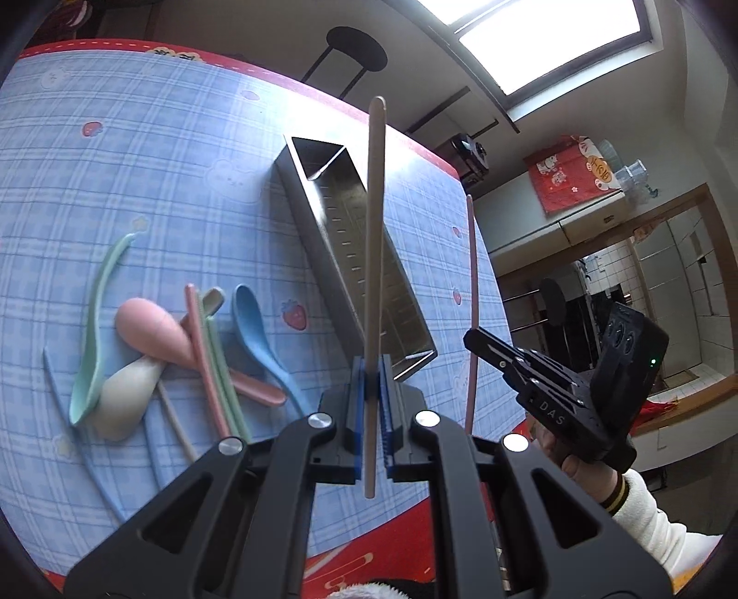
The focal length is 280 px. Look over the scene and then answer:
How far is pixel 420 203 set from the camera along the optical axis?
49.5cm

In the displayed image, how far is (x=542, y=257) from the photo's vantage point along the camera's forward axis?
191.2 centimetres

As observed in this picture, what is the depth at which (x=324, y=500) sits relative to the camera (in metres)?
0.209

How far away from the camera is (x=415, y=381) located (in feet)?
1.106

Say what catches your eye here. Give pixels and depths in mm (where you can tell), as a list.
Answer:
- green spoon (90, 334)
- cream spoon (124, 401)
- pink spoon (152, 334): 154 mm
- beige chopstick (374, 240)
- metal tray (318, 240): 265 mm

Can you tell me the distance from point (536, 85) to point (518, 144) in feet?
1.550

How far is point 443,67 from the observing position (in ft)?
3.208

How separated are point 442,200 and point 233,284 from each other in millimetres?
472

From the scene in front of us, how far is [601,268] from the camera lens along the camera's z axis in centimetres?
297.6

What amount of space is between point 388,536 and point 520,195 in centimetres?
199.7

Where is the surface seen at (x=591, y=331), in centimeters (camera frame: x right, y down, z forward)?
(273.9, 43.1, 269.7)

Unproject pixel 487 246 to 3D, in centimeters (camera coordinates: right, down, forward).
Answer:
(83.6, -35.4, 185.8)

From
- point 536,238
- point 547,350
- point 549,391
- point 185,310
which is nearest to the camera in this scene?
point 549,391

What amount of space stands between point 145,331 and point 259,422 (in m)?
0.114

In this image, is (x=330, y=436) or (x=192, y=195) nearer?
(x=330, y=436)

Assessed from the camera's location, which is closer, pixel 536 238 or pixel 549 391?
pixel 549 391

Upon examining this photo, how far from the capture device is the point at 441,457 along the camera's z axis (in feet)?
0.204

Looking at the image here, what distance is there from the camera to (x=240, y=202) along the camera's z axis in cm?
25.3
